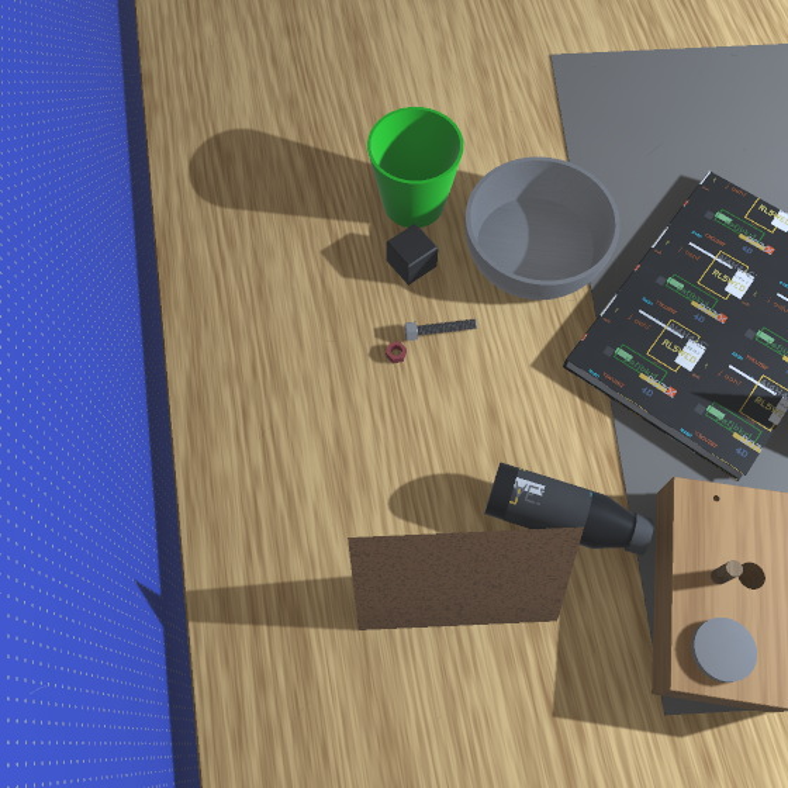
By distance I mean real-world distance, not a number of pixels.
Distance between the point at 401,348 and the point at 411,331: 17 mm
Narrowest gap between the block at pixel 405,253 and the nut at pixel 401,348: 61 mm
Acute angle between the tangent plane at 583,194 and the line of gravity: 12 deg
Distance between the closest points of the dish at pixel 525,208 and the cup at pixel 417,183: 19 mm
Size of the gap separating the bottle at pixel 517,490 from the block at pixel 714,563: 10 mm
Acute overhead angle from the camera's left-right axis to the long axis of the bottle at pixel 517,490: 19 deg
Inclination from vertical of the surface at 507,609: 18 deg
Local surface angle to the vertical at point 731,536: 90 deg
